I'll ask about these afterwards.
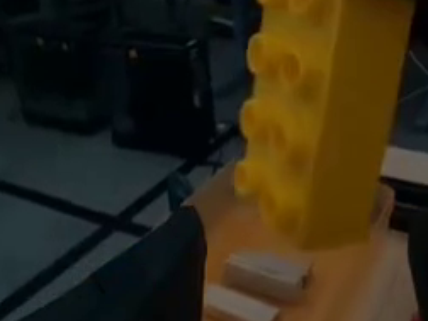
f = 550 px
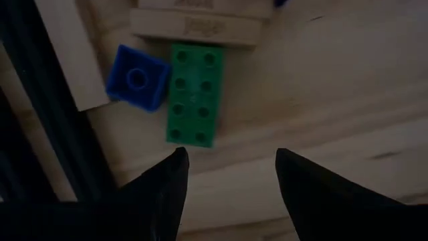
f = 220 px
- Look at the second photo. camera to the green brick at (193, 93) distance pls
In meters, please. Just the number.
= 0.14
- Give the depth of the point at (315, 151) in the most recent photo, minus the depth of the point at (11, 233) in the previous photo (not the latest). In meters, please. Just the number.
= -2.00
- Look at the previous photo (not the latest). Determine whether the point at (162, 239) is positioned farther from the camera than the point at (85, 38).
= No
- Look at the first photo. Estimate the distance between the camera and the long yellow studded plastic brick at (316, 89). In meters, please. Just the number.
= 0.11
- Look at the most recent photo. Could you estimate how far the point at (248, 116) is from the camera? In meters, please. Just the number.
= 0.16
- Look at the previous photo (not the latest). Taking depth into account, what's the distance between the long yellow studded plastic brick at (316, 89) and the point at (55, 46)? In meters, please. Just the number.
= 2.82
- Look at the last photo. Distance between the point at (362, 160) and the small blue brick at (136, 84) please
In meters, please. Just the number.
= 0.17
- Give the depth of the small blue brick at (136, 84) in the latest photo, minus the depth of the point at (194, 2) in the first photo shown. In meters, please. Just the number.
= -3.40
